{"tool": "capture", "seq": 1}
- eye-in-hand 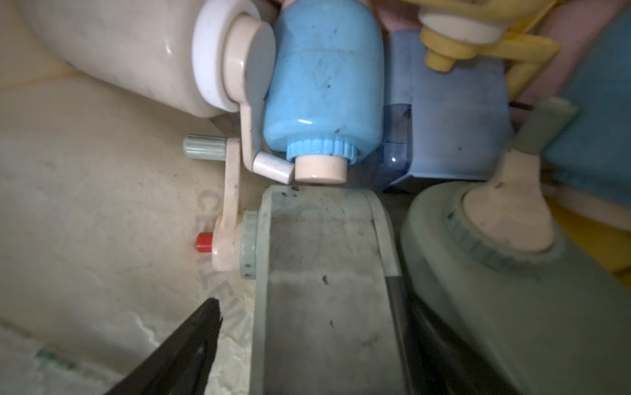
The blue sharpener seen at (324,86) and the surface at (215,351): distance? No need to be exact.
Best guess: 4 inches.

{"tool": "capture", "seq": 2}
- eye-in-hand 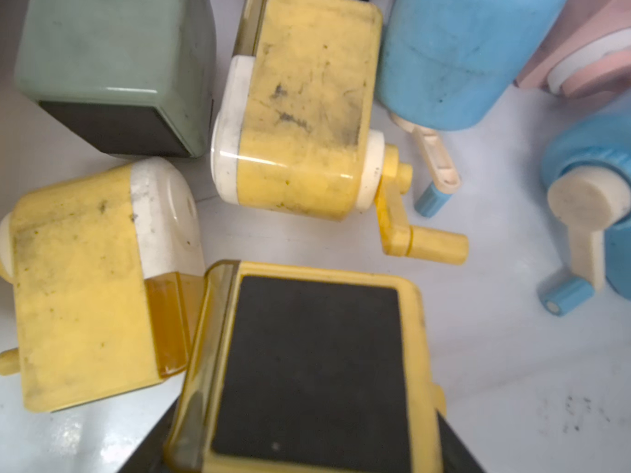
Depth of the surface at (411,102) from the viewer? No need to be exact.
The depth is 5 inches.

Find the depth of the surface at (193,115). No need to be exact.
I'd estimate 5 inches.

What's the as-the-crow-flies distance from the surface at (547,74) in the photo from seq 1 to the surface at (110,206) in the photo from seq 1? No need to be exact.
That's roughly 8 inches.

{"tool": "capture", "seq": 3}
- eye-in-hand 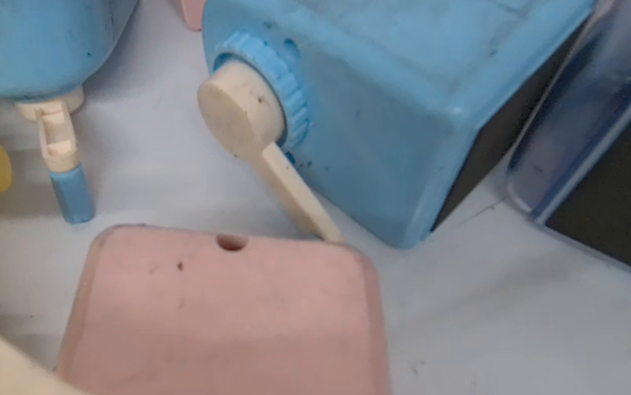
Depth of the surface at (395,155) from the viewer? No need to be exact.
About 5 inches from the camera.

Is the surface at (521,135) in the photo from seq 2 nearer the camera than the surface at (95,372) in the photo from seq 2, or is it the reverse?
Closer: the surface at (95,372) in the photo from seq 2

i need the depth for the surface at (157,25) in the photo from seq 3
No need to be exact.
About 8 inches from the camera.

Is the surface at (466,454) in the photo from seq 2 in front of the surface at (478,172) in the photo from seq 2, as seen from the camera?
yes

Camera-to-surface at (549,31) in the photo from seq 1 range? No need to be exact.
The surface at (549,31) in the photo from seq 1 sits about 4 inches away.

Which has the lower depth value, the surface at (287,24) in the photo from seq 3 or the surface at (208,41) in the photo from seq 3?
That's the surface at (287,24) in the photo from seq 3.

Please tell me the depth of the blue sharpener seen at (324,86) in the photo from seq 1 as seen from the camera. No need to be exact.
Close to 3 inches.

